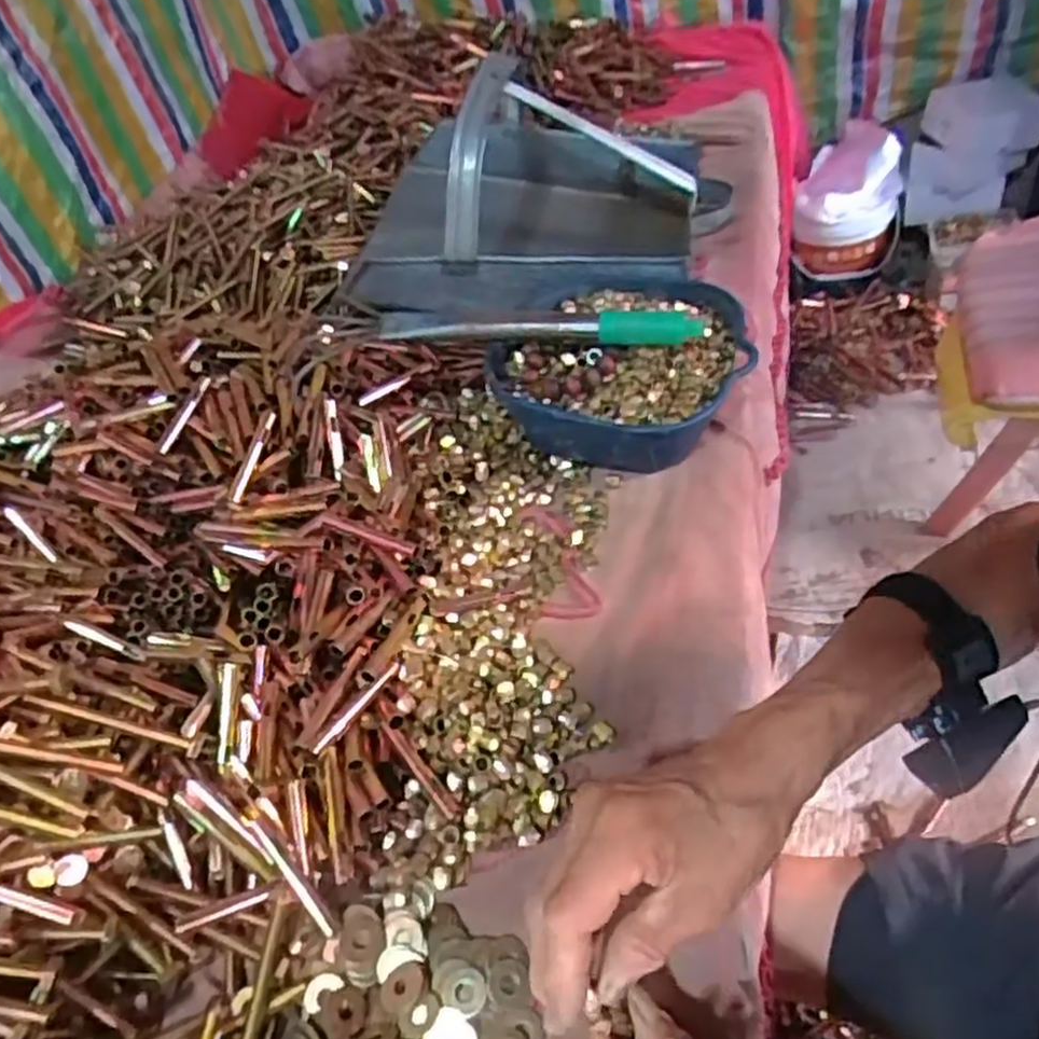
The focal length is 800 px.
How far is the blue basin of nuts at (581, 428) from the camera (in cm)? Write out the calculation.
Endpoints: (485, 361), (757, 361)
True size ≈ 24.6 cm
Size in pixels = 757 - 485 = 272 px
Depth = focal length × true size / size in pixels = 800 × 24.6 / 272 = 72.4 cm
